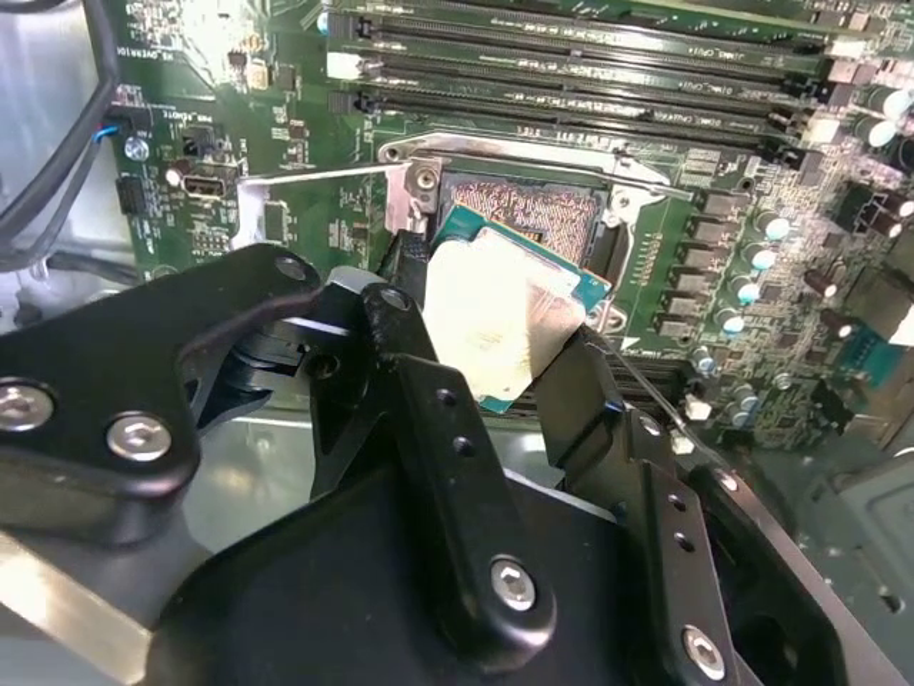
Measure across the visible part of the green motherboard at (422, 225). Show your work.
Real size ~ 27.8 cm
Edges: (130, 225), (903, 225)
Size in pixels = 903 - 130 = 773 px
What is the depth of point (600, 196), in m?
0.199
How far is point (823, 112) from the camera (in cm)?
17.2
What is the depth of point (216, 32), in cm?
17.4
